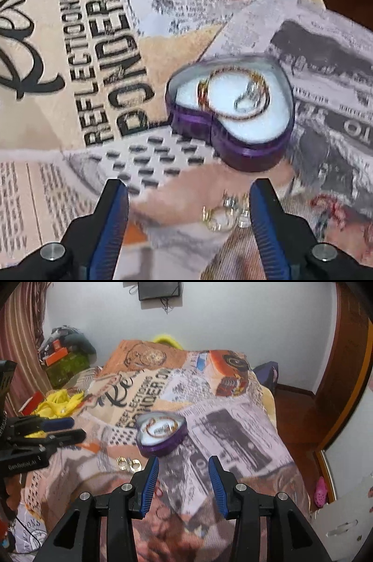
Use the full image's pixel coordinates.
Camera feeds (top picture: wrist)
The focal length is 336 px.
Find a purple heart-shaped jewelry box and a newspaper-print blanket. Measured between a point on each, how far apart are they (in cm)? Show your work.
Purple heart-shaped jewelry box: pixel (233, 112), depth ≈ 25.3 cm
Newspaper-print blanket: pixel (15, 189), depth ≈ 18.8 cm
Difference across the image ≈ 15.2 cm
Depth difference = 25.3 - 18.8 = 6.5 cm
Total distance = √(difference across the image² + depth difference²) = √(15.2² + 6.5²) = 16.5 cm
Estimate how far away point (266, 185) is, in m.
0.113
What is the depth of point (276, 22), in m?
0.371
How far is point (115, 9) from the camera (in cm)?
35.9
